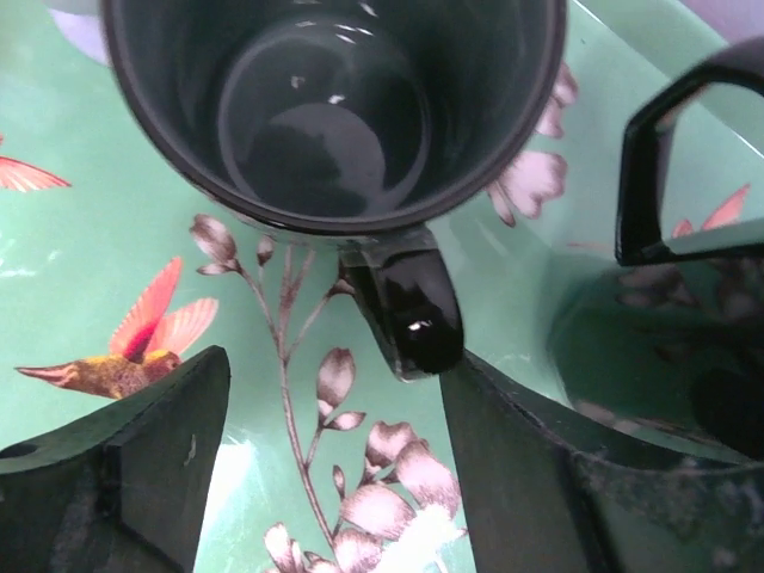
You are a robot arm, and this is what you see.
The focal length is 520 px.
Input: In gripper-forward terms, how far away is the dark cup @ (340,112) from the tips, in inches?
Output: Around 3.4 inches to go.
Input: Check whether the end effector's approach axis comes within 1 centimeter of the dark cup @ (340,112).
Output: No.
